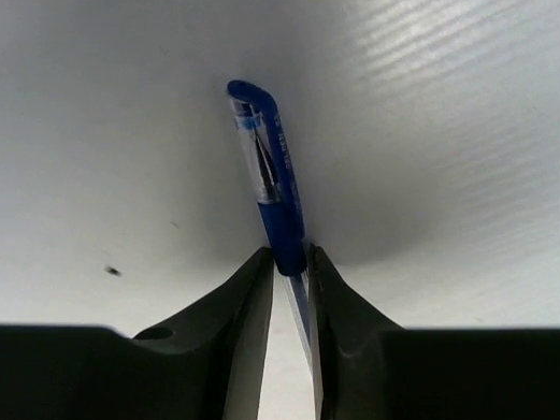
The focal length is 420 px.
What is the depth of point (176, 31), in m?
0.109
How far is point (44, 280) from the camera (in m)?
0.160
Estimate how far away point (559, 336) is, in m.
0.034
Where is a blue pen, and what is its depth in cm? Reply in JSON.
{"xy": [256, 111], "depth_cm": 11.4}
